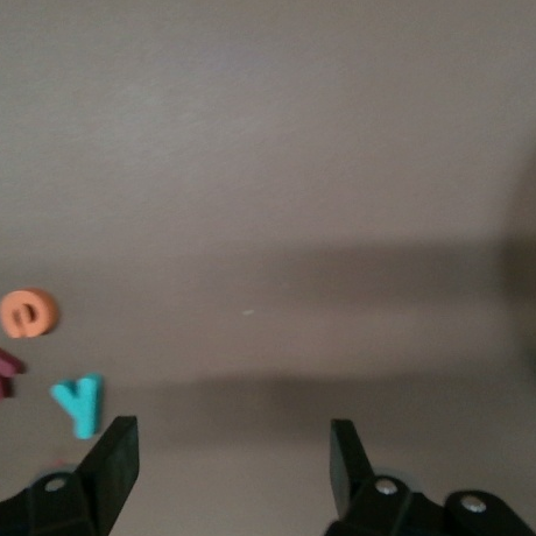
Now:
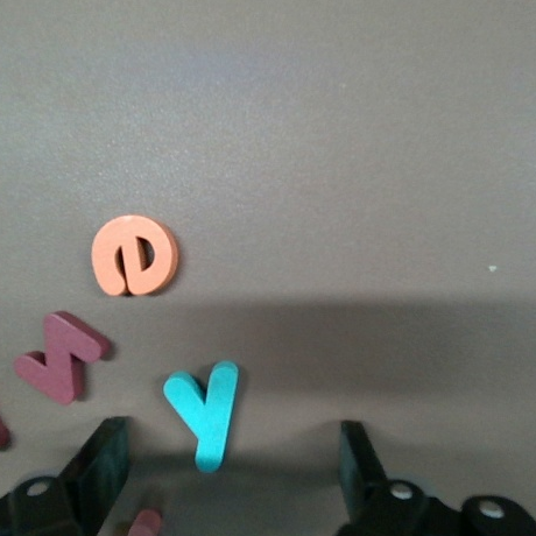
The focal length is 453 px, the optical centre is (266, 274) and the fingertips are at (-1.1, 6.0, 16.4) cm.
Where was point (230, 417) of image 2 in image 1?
[95, 406]
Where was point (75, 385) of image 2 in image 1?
[1, 389]
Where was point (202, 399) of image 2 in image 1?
[74, 396]
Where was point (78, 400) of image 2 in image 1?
[4, 397]
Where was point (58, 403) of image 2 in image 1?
out of view
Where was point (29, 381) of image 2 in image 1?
out of view
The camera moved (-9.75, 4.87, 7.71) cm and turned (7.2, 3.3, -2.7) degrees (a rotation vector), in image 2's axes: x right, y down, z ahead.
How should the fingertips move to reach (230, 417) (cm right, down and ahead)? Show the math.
Same point in image 1: (95, 406)
Lens distortion: small
Corrected for the turn = (95, 406) rotated by (-7.2, -3.3, 2.7) degrees = (48, 465)
Disparity in x = 48 - 230 = -182 px
Pixels from centre = 48 - 266 = -218 px
Depth = (focal length * move right - pixels from centre * move ahead) / disparity = (453 * (-9.75) - (-218) * 7.71) / (-182) = (-4416.75 - (-1680.78)) / (-182) = -2735.97 / (-182) = 15.0 cm
Right of the camera = (x - centre x) * depth / focal length = (230 - 266) * 15.0 / 453 = -1.2 cm
Down from the camera = (y - centre y) * depth / focal length = (417 - 274) * 15.0 / 453 = 4.7 cm
Offset = (right, down, depth) - fingertips = (-1.2, 4.7, 15.0) - (-1.1, 6.0, 16.4) = (-0.1, -1.3, -1.4) cm
If I closed now, would that point be between the fingertips? maybe
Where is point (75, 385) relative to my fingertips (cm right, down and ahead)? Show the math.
Same point in image 1: (1, 389)
Lens distortion: small
Corrected for the turn = (1, 389) rotated by (-7.2, -3.3, 2.7) degrees = (-54, 443)
Disparity in x = -54 - 75 = -129 px
Pixels from centre = -54 - 266 = -320 px
Depth = (focal length * move right - pixels from centre * move ahead) / disparity = (453 * (-9.75) - (-320) * 7.71) / (-129) = (-4416.75 - (-2467.2)) / (-129) = -1949.55 / (-129) = 15.1 cm
Right of the camera = (x - centre x) * depth / focal length = (75 - 266) * 15.1 / 453 = -6.4 cm
Down from the camera = (y - centre y) * depth / focal length = (385 - 274) * 15.1 / 453 = 3.7 cm
Offset = (right, down, depth) - fingertips = (-6.4, 3.7, 15.1) - (-1.1, 6.0, 16.4) = (-5.3, -2.3, -1.3) cm
If I closed now, would that point be between the fingertips? no
